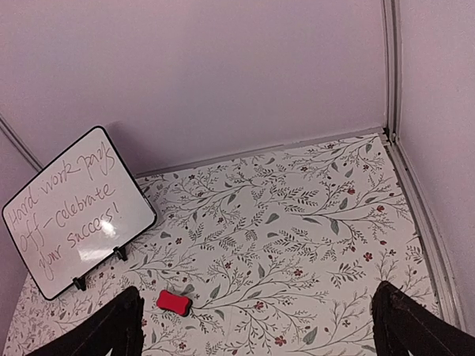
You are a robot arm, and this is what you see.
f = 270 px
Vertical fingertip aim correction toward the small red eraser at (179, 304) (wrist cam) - down
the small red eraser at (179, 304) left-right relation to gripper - left
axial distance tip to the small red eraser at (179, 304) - 22.8 cm
